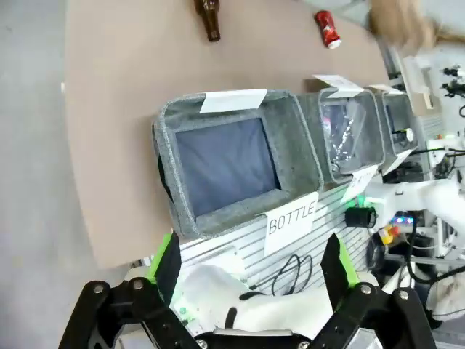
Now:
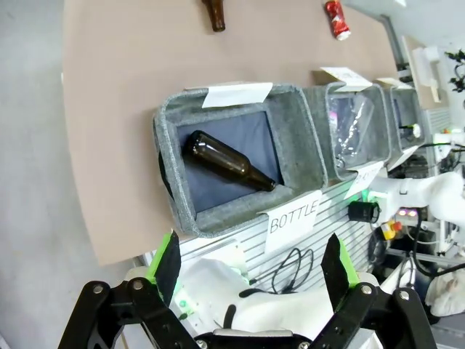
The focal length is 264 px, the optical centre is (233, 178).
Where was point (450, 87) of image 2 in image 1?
[442, 93]
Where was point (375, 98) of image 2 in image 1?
[368, 104]
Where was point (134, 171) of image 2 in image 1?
[133, 176]
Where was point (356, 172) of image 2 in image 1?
[351, 175]
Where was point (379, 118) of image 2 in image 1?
[372, 123]
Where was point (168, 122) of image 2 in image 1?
[167, 127]
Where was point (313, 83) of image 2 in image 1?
[307, 91]
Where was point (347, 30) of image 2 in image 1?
[338, 38]
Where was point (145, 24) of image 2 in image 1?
[144, 34]
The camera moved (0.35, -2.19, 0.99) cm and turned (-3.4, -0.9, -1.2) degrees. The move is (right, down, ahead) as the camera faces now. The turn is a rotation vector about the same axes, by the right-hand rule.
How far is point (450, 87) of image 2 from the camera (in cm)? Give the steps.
Same point in image 1: (442, 93)
Lens distortion: too large to triangulate
Depth ~ 185.9 cm
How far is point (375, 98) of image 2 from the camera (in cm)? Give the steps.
Same point in image 1: (368, 104)
Lens distortion: too large to triangulate
Depth ~ 66.8 cm
